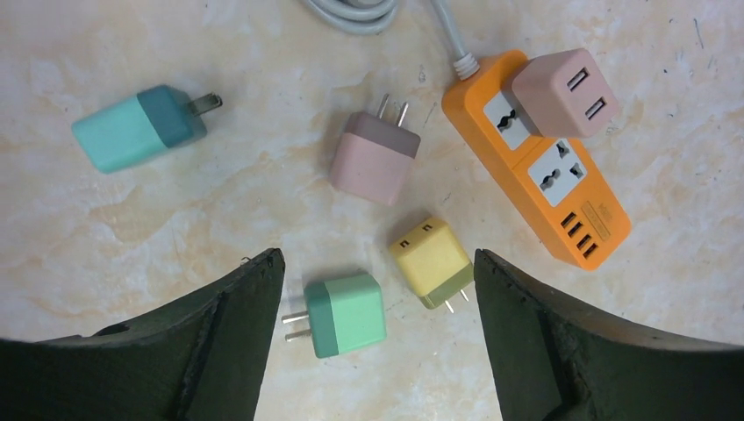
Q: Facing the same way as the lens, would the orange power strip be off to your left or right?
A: right
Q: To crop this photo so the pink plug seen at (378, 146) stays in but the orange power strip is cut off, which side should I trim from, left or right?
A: right
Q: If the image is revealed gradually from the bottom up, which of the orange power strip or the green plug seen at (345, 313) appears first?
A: the green plug
